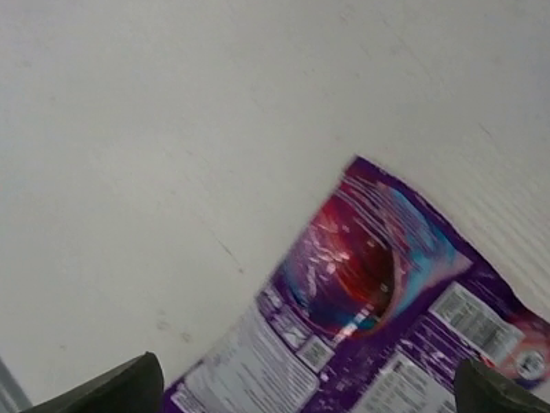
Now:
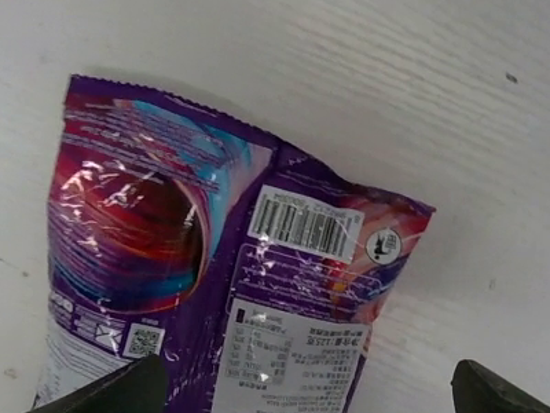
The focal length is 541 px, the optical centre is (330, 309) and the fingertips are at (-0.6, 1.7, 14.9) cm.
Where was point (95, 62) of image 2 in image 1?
[373, 154]
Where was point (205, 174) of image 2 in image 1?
[415, 256]
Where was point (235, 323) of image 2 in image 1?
[391, 370]
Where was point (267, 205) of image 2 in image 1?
[452, 297]
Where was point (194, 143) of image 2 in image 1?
[419, 233]
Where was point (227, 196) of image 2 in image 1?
[425, 278]
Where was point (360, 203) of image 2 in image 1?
[524, 326]
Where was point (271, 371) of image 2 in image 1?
out of view
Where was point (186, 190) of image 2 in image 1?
[397, 261]
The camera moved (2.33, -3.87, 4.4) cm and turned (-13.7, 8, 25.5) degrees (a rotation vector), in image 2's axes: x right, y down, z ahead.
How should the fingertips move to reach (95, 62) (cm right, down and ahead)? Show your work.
In image 1: (373, 154)
Lens distortion: small
Without the rotation = (373, 154) rotated by (13.7, -8, -25.5) degrees = (190, 17)
Disparity in x = 190 − 95 = 95 px
Pixels from centre = 190 − 330 = -140 px
Depth = (focal length × move right − pixels from centre × move ahead) / disparity = (541 × 2.33 − (-140) × 4.4) / 95 = (1260.53 − (-616)) / 95 = 1876.53 / 95 = 19.8 cm
Right of the camera ≈ -8.7 cm
Down from the camera ≈ -9.2 cm
From the fingertips = (right, down, depth) − fingertips = (-8.7, -9.2, 19.8) − (-0.6, 1.7, 14.9) = (-8.1, -10.9, 4.9) cm
Would the fingertips close on that exact spot? no
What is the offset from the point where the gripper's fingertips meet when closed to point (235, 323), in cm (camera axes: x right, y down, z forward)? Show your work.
In image 1: (391, 370)
Lens distortion: small
Without the rotation = (391, 370) rotated by (13.7, -8, -25.5) degrees = (309, 228)
Disparity in y = 228 − 323 = -95 px
Pixels from centre = 228 − 309 = -81 px
Depth = (focal length × move down − pixels from centre × move ahead) / disparity = (541 × (-3.87) − (-81) × 4.4) / (-95) = (-2093.67 − (-356.4)) / (-95) = -1737.27 / (-95) = 18.3 cm
Right of the camera = (x − centre x) × depth / focal length = (235 − 330) × 18.3 / 541 = -3.2 cm
Down from the camera = (y − centre y) × depth / focal length = (323 − 309) × 18.3 / 541 = 0.5 cm
From the fingertips = (right, down, depth) − fingertips = (-3.2, 0.5, 18.3) − (-0.6, 1.7, 14.9) = (-2.6, -1.2, 3.4) cm
Would the fingertips close on that exact spot? no
